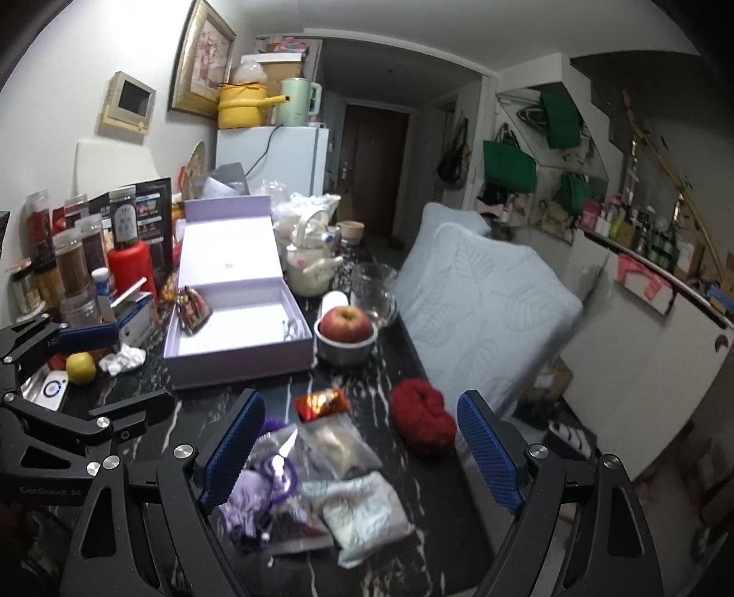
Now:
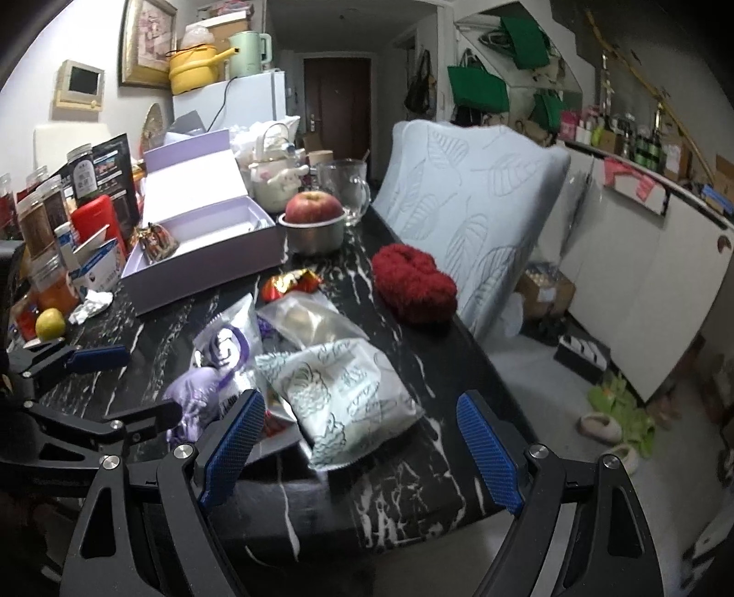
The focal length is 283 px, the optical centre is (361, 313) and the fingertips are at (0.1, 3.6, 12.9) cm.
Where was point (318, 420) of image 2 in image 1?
[345, 532]
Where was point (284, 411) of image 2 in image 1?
[321, 524]
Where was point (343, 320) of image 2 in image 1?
[365, 450]
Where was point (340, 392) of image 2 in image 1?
[362, 516]
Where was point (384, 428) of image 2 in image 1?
[388, 541]
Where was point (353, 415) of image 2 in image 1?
[370, 535]
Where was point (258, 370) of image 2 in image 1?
[305, 495]
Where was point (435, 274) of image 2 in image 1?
[441, 417]
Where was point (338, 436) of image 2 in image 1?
[359, 548]
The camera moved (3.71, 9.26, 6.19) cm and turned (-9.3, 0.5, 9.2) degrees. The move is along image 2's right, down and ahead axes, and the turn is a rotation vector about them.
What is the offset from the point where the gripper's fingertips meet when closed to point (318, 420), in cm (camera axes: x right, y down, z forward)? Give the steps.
Same point in image 1: (345, 532)
Lens distortion: too large to triangulate
Estimated depth: about 15.4 cm
Right of the camera: about -2.5 cm
Down from the camera: about 6.2 cm
Offset = (right, down, depth) - fingertips = (-2.5, 6.2, 15.4) - (0.1, 3.6, 12.9) = (-2.6, 2.6, 2.5) cm
Between the fingers? no
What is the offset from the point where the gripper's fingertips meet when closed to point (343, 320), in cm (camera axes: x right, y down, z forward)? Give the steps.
Same point in image 1: (365, 450)
Lens distortion: too large to triangulate
Estimated depth: about 23.3 cm
Right of the camera = (x - centre x) * depth / focal length = (343 - 361) * 23.3 / 283 = -1.5 cm
Down from the camera = (y - centre y) * depth / focal length = (320 - 313) * 23.3 / 283 = 0.6 cm
Offset = (right, down, depth) - fingertips = (-1.5, 0.6, 23.3) - (0.1, 3.6, 12.9) = (-1.6, -3.0, 10.4) cm
Between the fingers? no
